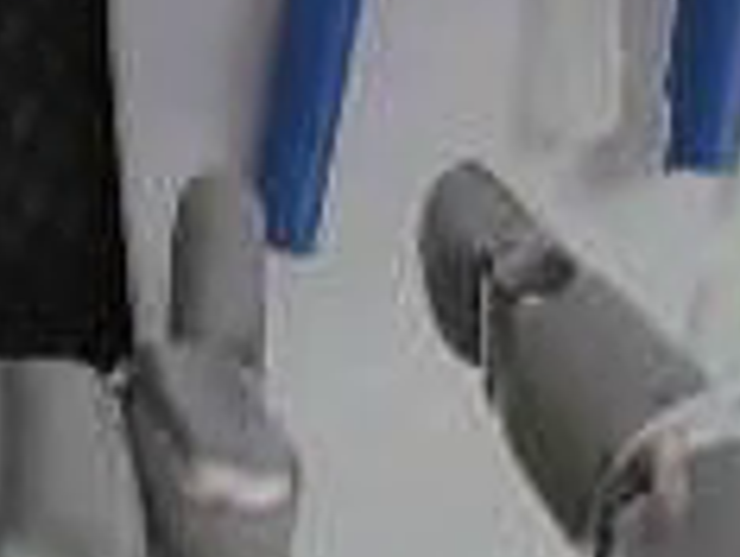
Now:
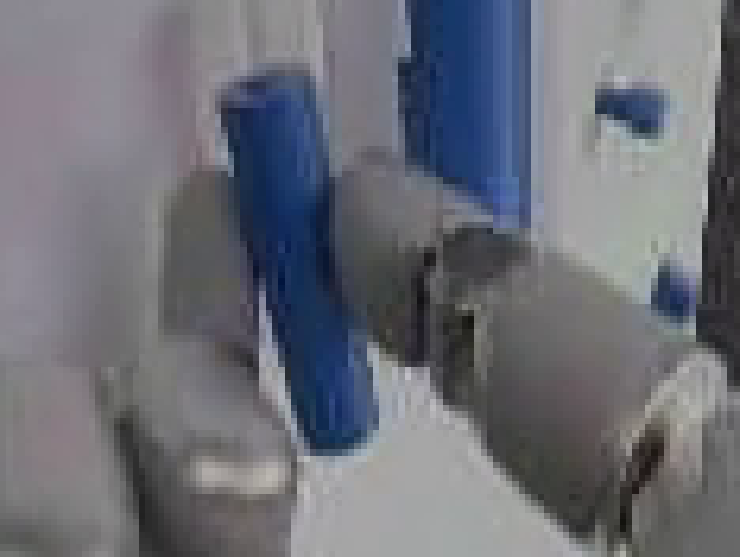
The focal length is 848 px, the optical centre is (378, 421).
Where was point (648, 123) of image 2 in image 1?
out of view
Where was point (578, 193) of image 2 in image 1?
out of view
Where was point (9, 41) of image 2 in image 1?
out of view
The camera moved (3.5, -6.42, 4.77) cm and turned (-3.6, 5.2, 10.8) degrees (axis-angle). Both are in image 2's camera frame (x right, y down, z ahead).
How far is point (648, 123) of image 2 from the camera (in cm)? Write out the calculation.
Match in image 1: out of view, so can't triangulate
Depth by eye ≈ 23.5 cm
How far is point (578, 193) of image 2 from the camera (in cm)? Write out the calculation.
Match in image 1: out of view, so can't triangulate
Depth by eye ≈ 25.7 cm
